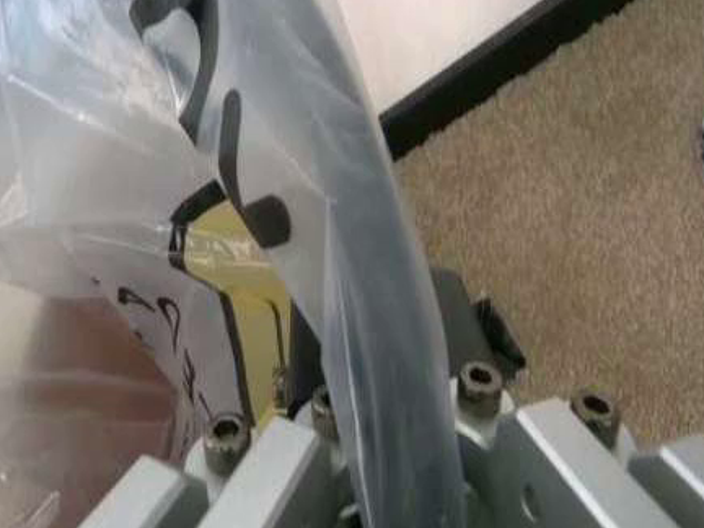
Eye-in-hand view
**Which sits closer to the camera, the surface at (611, 517) or the surface at (479, 173), in this frame? Answer in a sentence.**
When the surface at (611, 517) and the surface at (479, 173) are compared by distance to the camera, the closer is the surface at (611, 517).

**Work out how far the surface at (551, 276) is from the camera's viewpoint. Answer in a sentence.**
Measured from the camera, the surface at (551, 276) is 44.4 cm away.

**What is the depth value of the surface at (212, 255)? Answer in a sentence.**
Relative to the camera, the surface at (212, 255) sits at a depth of 13.5 cm.

**How far is the surface at (667, 186) from where the picture was taken? Answer in a sentence.**
In this image, the depth of the surface at (667, 186) is roughly 42.9 cm.

**For this photo, is the surface at (390, 519) or the surface at (600, 290) closer to the camera? Answer in a sentence.**
Comparing the surface at (390, 519) and the surface at (600, 290), the smaller distance from the camera belongs to the surface at (390, 519).

